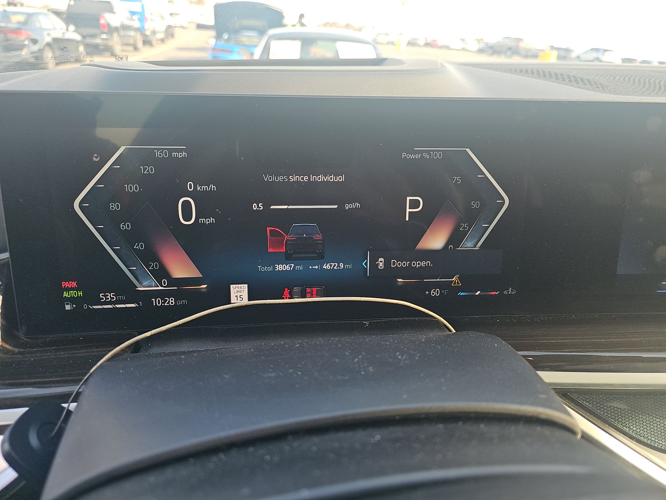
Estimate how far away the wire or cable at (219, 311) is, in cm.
18.0
